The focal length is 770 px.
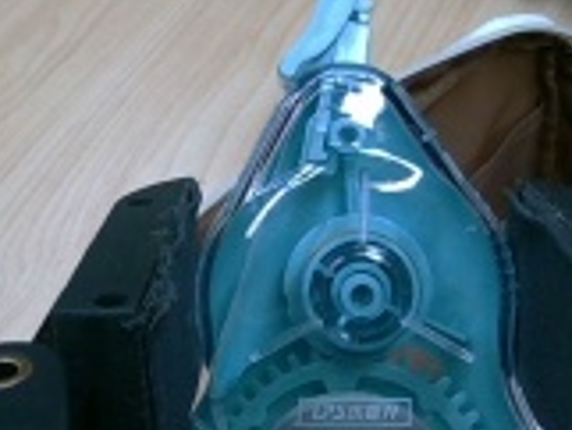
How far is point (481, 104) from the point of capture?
245 millimetres

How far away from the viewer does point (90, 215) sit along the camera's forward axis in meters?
0.318

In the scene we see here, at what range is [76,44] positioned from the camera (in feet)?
1.254

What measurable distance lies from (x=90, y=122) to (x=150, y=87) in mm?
33

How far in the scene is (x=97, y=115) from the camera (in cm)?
35.3

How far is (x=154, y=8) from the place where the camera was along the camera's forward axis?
15.65 inches

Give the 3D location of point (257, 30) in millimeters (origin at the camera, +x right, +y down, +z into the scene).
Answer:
(-14, -90, 387)

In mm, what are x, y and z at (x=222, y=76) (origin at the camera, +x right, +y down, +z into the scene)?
(-30, -64, 368)

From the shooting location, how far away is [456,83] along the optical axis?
0.229 m

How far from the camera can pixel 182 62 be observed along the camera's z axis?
0.373 metres

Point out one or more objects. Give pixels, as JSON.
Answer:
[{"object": "teal correction-tape dispenser", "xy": [349, 424]}]

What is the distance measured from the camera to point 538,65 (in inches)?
9.99
